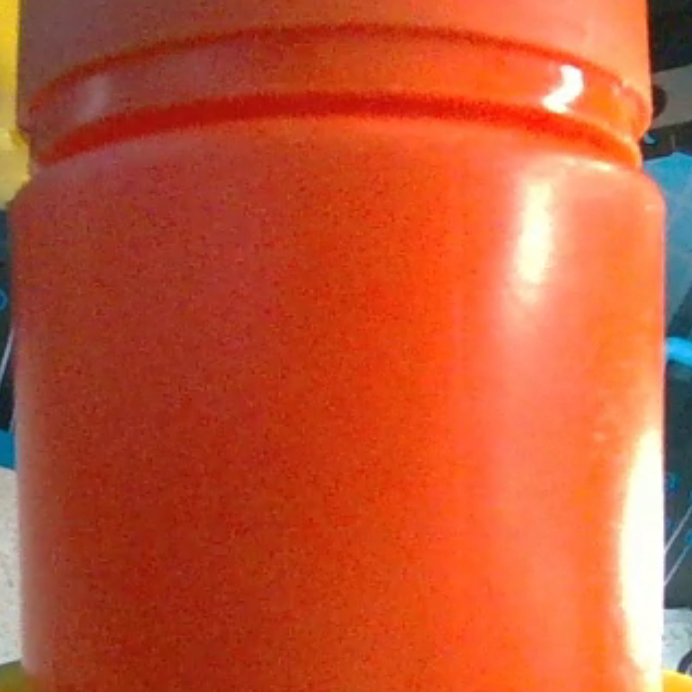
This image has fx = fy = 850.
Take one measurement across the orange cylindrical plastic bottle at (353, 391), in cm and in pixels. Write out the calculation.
Physical size ≈ 4.6 cm
Opposite edges: (18, 391), (660, 391)
Size in pixels = 660 − 18 = 642 px
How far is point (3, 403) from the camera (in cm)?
63.5
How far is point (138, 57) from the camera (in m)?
0.05
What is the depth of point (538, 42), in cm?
5.2
